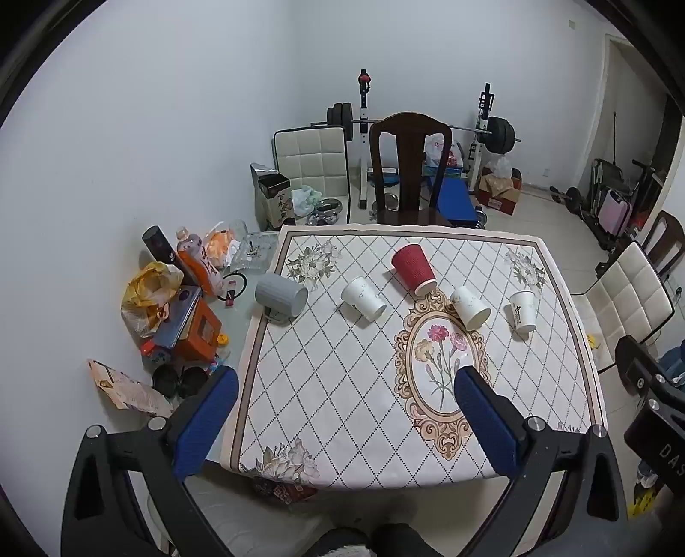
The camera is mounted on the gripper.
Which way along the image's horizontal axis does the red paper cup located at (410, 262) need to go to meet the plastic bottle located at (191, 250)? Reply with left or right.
left
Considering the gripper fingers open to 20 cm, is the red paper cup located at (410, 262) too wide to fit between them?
no
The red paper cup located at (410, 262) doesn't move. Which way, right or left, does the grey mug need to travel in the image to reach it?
right
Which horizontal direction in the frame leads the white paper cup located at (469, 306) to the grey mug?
left
